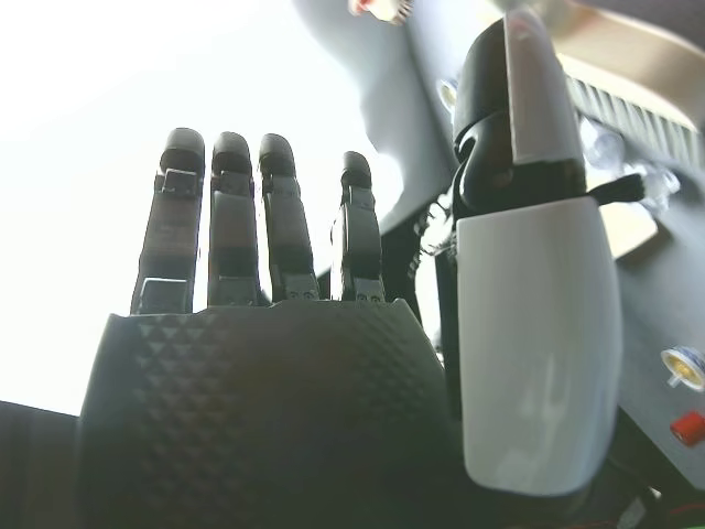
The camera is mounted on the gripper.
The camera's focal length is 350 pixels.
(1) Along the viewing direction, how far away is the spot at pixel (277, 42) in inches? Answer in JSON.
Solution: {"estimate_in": 18.5}
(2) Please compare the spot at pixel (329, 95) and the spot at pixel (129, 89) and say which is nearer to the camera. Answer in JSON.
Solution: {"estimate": "spot at pixel (129, 89)"}
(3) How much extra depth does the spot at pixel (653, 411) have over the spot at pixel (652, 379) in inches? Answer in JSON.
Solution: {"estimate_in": 2.7}
